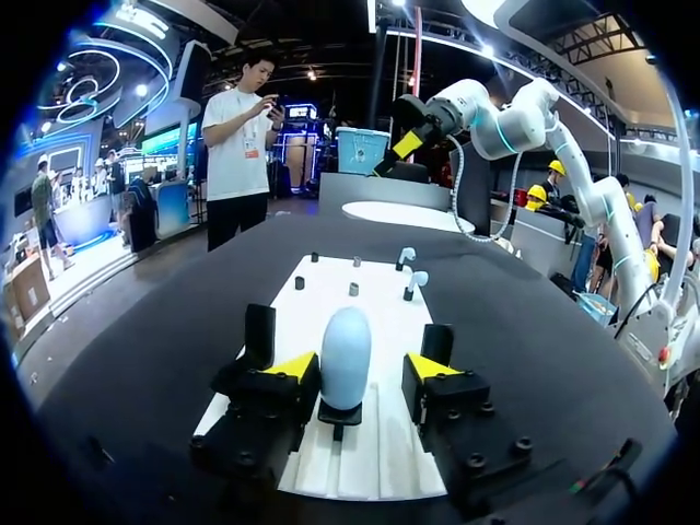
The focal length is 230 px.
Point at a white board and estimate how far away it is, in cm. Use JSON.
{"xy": [377, 317], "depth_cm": 21.0}
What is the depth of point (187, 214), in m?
2.62
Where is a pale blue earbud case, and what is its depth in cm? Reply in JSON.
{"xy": [346, 352], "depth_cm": 9.0}
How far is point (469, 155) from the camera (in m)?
0.95
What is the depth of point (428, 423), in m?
0.07
